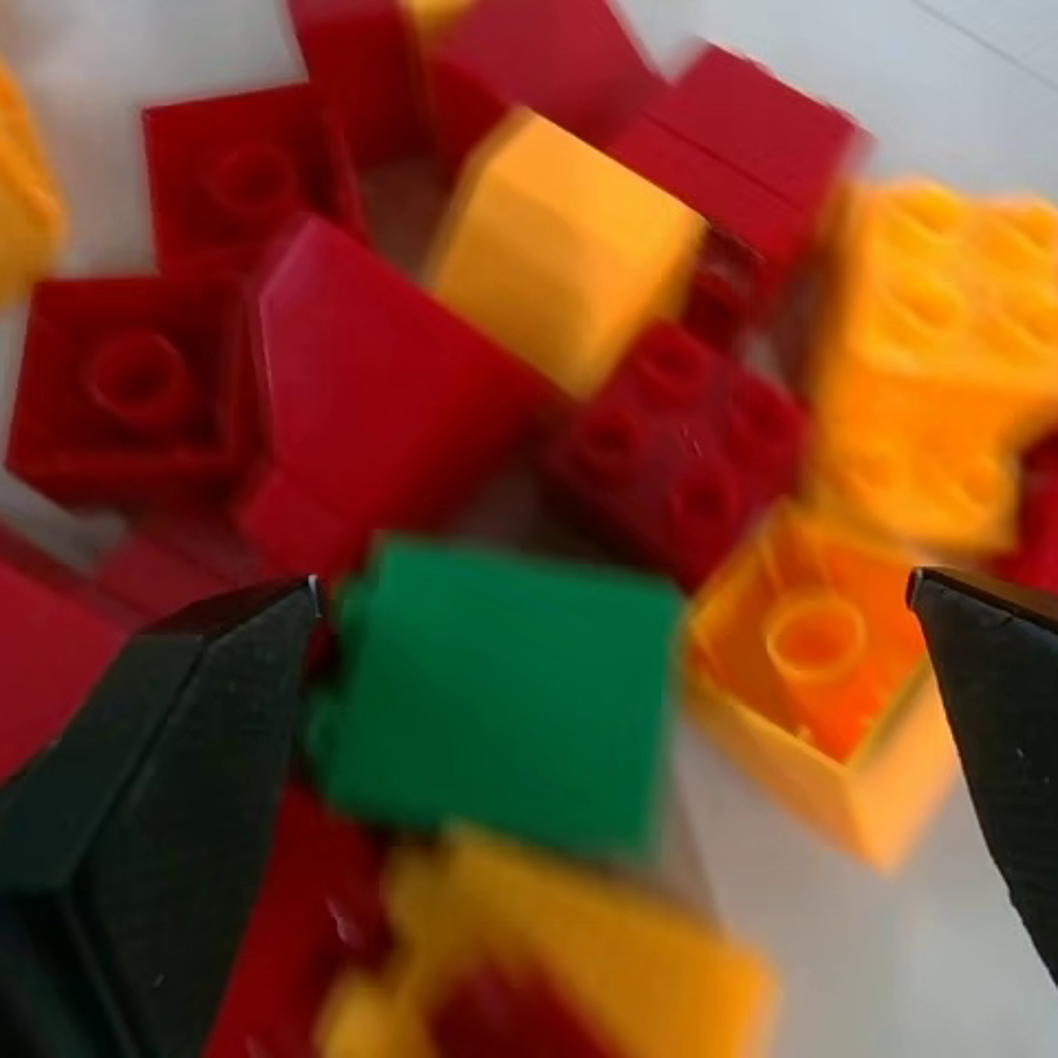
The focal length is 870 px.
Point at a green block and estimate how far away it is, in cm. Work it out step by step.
Position in the image: (499, 695)
Edges: (341, 674), (668, 722)
Span in the image = √((668 − 341)² + (722 − 674)²) = 331 px
Actual span ≈ 3.8 cm
Depth = focal length × actual span / span in the image = 870 × 3.8 / 331 = 10.0 cm
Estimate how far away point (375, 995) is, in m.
0.091
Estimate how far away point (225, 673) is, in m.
0.075
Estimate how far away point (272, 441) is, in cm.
10.6
